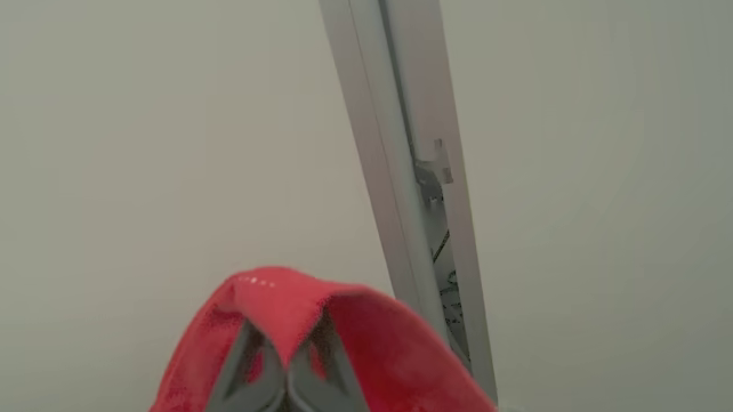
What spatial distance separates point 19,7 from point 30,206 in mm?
142

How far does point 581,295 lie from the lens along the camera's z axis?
34.0 centimetres

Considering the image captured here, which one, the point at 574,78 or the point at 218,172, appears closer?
the point at 574,78

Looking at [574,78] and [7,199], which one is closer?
[574,78]

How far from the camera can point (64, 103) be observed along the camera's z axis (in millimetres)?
340

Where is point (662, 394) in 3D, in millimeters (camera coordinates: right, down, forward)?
(178, 115, 360)

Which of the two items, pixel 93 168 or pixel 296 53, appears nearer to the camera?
pixel 296 53

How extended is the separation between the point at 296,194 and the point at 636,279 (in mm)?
196

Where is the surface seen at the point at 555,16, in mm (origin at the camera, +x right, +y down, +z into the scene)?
(86, -88, 287)

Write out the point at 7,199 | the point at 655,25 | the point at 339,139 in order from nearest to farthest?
1. the point at 655,25
2. the point at 339,139
3. the point at 7,199

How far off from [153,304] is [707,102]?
14.10 inches

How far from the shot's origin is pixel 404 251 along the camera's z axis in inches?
13.63

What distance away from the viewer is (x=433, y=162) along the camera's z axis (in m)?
0.325

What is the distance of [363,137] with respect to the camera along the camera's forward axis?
12.73 inches

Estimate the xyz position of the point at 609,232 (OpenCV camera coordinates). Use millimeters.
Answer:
(128, 15, 324)

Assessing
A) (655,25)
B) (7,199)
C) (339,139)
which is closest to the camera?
(655,25)

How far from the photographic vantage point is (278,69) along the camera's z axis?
0.314m

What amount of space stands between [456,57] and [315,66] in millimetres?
73

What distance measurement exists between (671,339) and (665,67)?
0.155 m

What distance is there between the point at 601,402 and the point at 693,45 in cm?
21.3

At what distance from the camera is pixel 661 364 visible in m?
0.352

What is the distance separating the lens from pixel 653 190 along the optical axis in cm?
31.2

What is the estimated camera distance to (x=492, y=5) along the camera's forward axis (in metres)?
0.288
